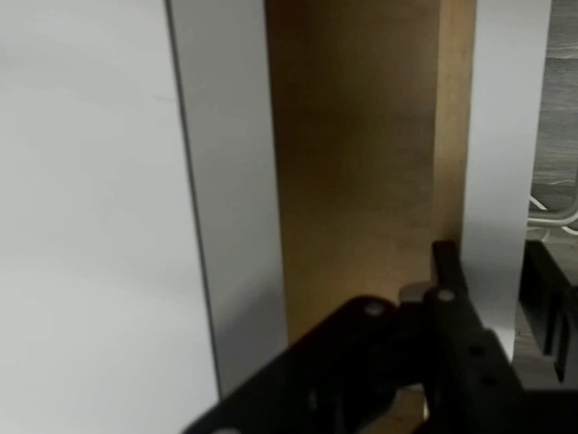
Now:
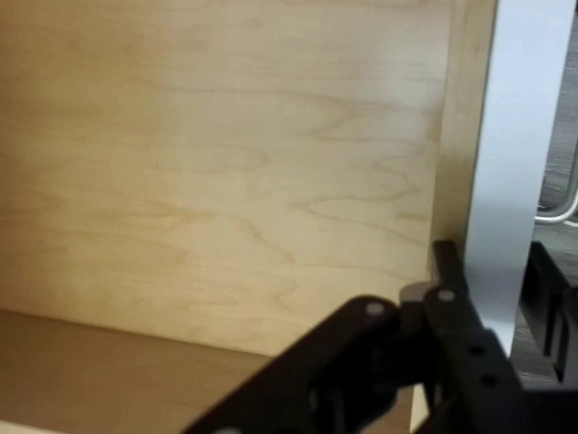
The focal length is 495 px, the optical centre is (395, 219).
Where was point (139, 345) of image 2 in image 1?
hidden
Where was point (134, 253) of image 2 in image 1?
hidden
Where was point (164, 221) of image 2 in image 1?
hidden
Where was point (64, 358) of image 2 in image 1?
hidden
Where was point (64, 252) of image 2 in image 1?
hidden
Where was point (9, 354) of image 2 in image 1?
hidden
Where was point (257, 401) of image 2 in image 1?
on the gripper
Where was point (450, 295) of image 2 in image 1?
on the gripper
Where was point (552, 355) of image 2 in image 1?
on the gripper
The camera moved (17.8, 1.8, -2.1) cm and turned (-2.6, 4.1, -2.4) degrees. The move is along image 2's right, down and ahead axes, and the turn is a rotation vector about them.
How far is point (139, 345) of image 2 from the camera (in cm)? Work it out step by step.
Match in image 1: hidden, so can't triangulate
Depth by eye ≈ 28.9 cm
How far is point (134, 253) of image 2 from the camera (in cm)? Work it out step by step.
Match in image 1: hidden, so can't triangulate
Depth by eye ≈ 28.3 cm
